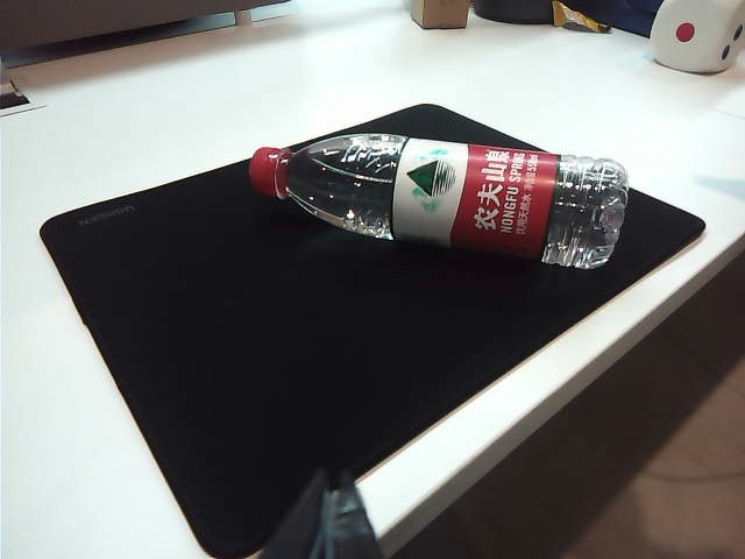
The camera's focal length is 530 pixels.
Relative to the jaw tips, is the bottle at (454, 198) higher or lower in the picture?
higher

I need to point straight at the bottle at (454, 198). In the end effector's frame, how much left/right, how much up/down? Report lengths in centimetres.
right 4.7 / down 2.3

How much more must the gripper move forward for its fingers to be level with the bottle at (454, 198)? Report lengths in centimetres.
21.5

